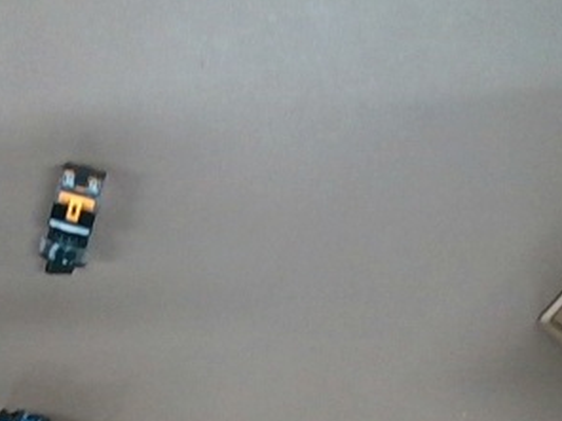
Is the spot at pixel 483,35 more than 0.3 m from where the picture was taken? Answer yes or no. Yes
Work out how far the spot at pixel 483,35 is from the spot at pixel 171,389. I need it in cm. About 33.6 cm
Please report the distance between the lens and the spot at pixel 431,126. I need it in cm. About 54.8 cm
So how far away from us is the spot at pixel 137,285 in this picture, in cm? About 53.1 cm
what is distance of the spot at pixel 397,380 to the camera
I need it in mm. About 577 mm
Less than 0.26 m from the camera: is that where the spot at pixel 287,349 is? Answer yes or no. No
